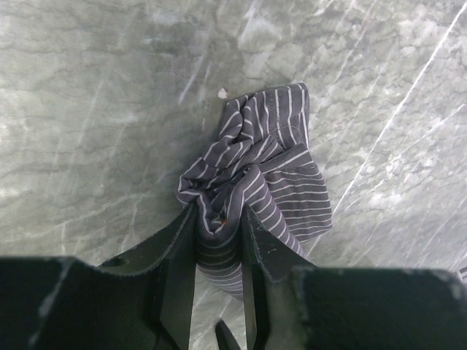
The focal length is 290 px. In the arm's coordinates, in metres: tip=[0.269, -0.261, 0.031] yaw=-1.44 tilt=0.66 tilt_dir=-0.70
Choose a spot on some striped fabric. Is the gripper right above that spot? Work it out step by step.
Striped fabric: at (260, 167)
Spot straight below the gripper: (221, 210)
Gap right in the image ≈ 0.033 m
Gap up in the image ≈ 0.013 m
Image right, in the arm's axes = (cos(yaw), sin(yaw)) = (cos(-1.44), sin(-1.44)) = (0.130, -0.991)
Image up, in the arm's axes = (-sin(yaw), cos(yaw)) = (0.991, 0.130)
Move = gap right × image right + gap up × image up = 0.033 × (0.130, -0.991) + 0.013 × (0.991, 0.130) = (0.017, -0.031) m
New position = tip + move = (0.269, -0.261) + (0.017, -0.031) = (0.286, -0.292) m
Distance to move = √(0.017² + (-0.031)²) = 0.035 m
Lined up (within 0.02 m)? 0.035 ≥ 0.02, so no
